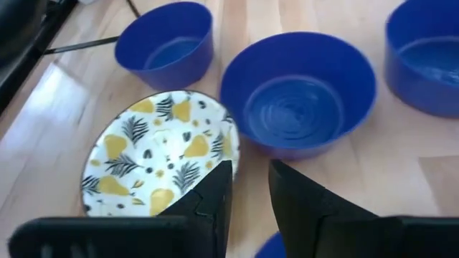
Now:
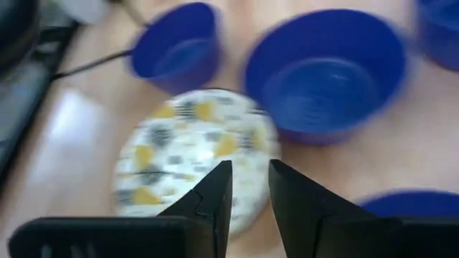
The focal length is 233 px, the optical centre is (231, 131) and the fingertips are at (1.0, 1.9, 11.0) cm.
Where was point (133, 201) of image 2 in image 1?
[102, 189]
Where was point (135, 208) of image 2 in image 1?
[104, 197]
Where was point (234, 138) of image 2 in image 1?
[206, 141]
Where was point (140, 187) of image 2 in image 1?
[111, 177]
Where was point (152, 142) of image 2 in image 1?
[128, 135]
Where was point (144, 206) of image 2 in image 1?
[113, 196]
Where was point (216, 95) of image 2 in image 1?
[196, 98]
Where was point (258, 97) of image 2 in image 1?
[232, 106]
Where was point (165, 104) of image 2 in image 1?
[147, 100]
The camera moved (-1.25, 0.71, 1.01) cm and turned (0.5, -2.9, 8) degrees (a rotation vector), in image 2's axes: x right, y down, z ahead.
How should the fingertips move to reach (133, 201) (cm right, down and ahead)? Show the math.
In image 1: (102, 189)
Lens distortion: small
Without the rotation = (102, 189) rotated by (-0.5, 2.9, -8) degrees = (126, 206)
Disparity in x = 126 − 133 = -7 px, too small to triangulate
Estimated depth ≈ 18.4 cm
Right of the camera = (x − centre x) × depth ÷ focal length = (133 − 231) × 18.4 ÷ 233 = -7.7 cm
Down from the camera = (y − centre y) × depth ÷ focal length = (201 − 131) × 18.4 ÷ 233 = 5.5 cm
From the fingertips = (right, down, depth) − fingertips = (-7.7, 5.5, 18.4) − (1.0, 1.9, 11.0) = (-8.7, 3.6, 7.4) cm
Is that point where the fingertips would close? no
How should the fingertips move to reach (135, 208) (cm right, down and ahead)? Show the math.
In image 1: (104, 197)
Lens distortion: small
Without the rotation = (104, 197) rotated by (-0.5, 2.9, -8) degrees = (129, 213)
Disparity in x = 129 − 135 = -6 px, too small to triangulate
Estimated depth ≈ 18.4 cm
Right of the camera = (x − centre x) × depth ÷ focal length = (135 − 231) × 18.4 ÷ 233 = -7.6 cm
Down from the camera = (y − centre y) × depth ÷ focal length = (208 − 131) × 18.4 ÷ 233 = 6.1 cm
From the fingertips = (right, down, depth) − fingertips = (-7.6, 6.1, 18.4) − (1.0, 1.9, 11.0) = (-8.6, 4.2, 7.4) cm
Is that point where the fingertips would close? no
